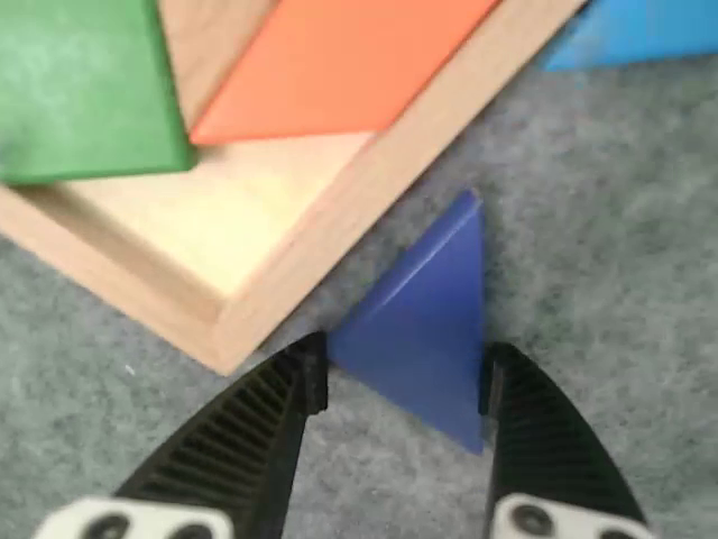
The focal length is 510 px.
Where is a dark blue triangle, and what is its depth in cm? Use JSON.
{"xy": [425, 331], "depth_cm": 10.5}
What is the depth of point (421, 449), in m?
0.130
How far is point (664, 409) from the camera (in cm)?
12.3
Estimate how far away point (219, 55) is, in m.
0.081
